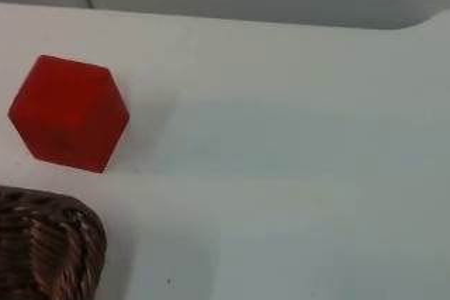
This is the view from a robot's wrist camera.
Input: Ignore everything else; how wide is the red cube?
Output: 7 cm
